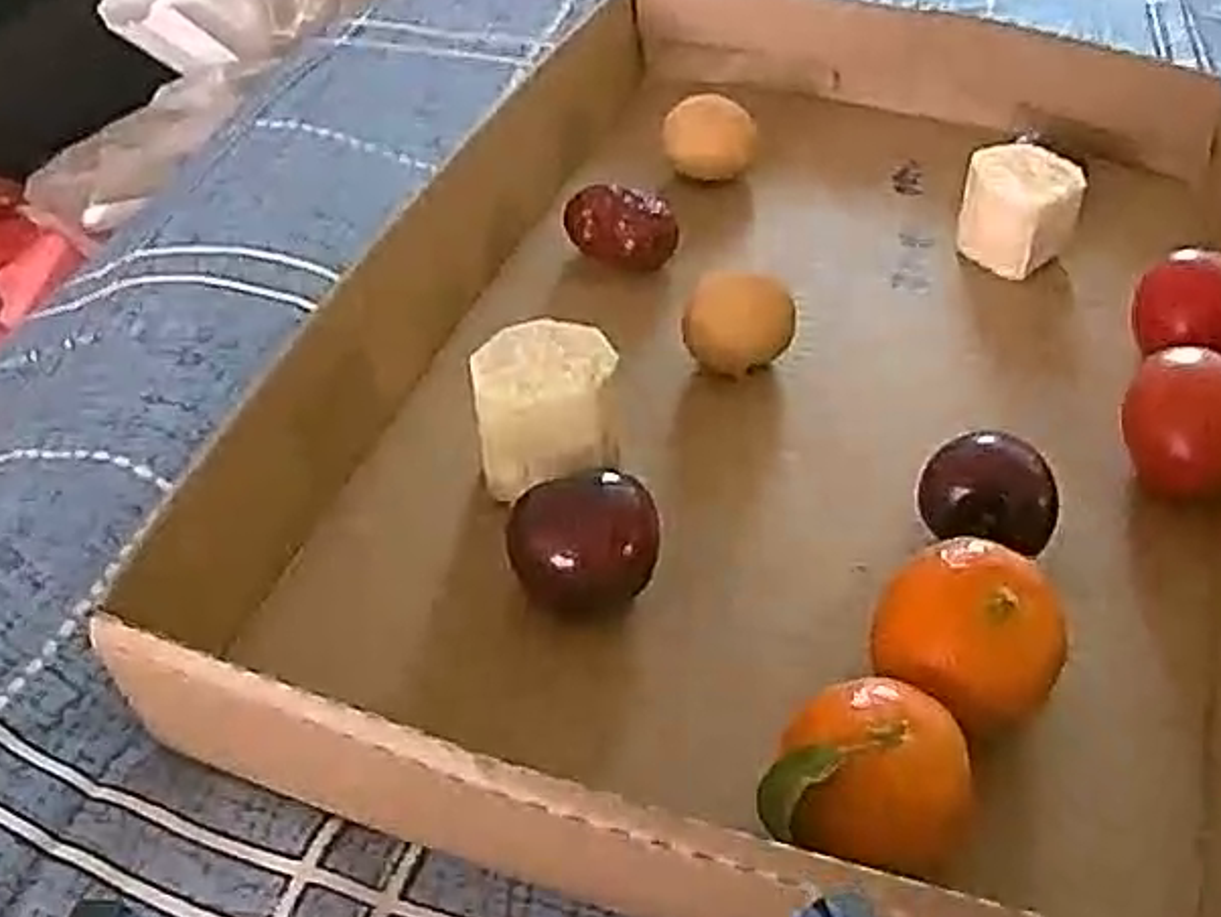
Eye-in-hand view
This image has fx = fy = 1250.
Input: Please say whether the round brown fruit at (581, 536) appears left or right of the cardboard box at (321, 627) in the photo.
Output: right
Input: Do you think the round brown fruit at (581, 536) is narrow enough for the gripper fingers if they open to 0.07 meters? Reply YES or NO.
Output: YES.
